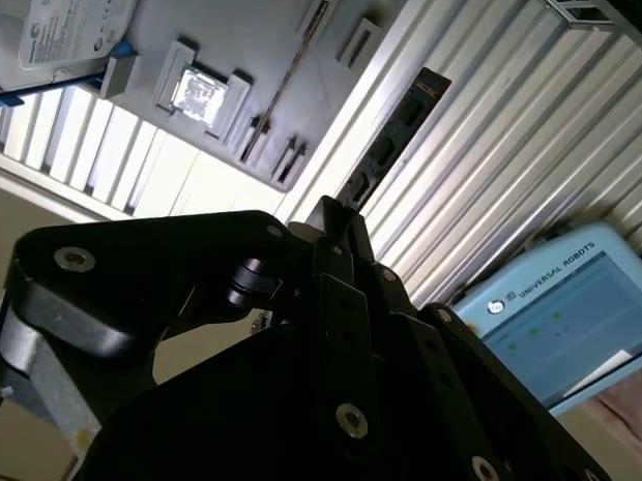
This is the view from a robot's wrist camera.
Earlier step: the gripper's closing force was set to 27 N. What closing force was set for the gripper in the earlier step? 27 N
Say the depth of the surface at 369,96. 13.4 in
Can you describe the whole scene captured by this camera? A black robotic gripper reaches up from the bottom of the view and holds a dark, narrow circuit board. Behind it are a grey panel with slots and a small shiny square part, and a ribbed, light metallic surface. A light blue Universal Robots device with a screen is at the right.
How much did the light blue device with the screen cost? The photo can't show what the device cost.
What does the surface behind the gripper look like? It is a light, metallic-looking surface with long parallel ridges and grooves.
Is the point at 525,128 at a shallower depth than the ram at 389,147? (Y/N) N
